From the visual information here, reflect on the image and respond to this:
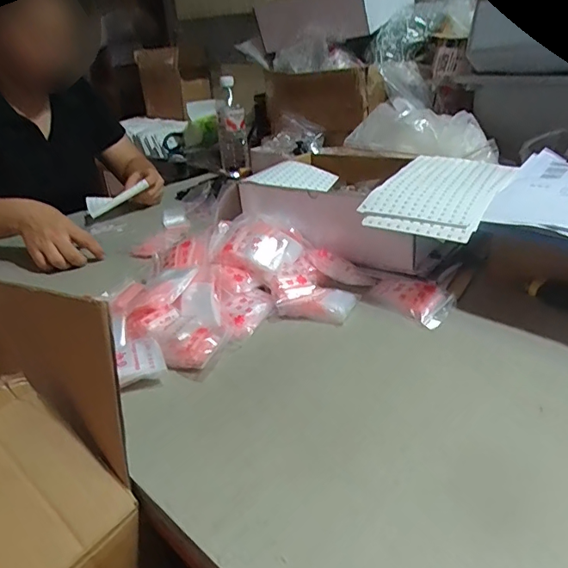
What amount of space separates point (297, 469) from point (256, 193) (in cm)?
46.5

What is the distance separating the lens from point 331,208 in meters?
0.663

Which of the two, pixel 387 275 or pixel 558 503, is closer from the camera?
pixel 558 503

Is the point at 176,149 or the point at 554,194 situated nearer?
the point at 554,194

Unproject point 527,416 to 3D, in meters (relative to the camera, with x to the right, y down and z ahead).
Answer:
(0.211, 0.116, 0.418)

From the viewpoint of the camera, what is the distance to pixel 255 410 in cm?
44.0

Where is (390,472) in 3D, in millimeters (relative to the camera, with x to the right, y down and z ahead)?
(82, 146, 372)

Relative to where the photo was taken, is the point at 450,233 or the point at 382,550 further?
the point at 450,233

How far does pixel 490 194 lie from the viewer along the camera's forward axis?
0.598m

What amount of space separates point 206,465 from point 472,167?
0.542m

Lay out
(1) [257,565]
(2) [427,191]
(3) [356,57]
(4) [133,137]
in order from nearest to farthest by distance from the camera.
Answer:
(1) [257,565]
(2) [427,191]
(3) [356,57]
(4) [133,137]

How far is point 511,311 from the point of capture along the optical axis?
0.575 metres

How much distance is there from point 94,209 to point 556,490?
87.6 centimetres

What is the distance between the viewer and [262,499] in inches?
14.22

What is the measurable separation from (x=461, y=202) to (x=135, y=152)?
0.836 metres

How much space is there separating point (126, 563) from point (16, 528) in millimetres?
86

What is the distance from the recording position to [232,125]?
1.091 metres

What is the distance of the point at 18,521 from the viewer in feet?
1.159

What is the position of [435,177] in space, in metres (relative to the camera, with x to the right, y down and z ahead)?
(0.203, -0.142, 0.643)

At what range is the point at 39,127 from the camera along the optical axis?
100.8 centimetres

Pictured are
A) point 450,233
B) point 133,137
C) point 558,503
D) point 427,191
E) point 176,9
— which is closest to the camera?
point 558,503

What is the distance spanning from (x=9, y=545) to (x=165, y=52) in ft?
4.927

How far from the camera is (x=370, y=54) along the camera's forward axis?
94.6 cm
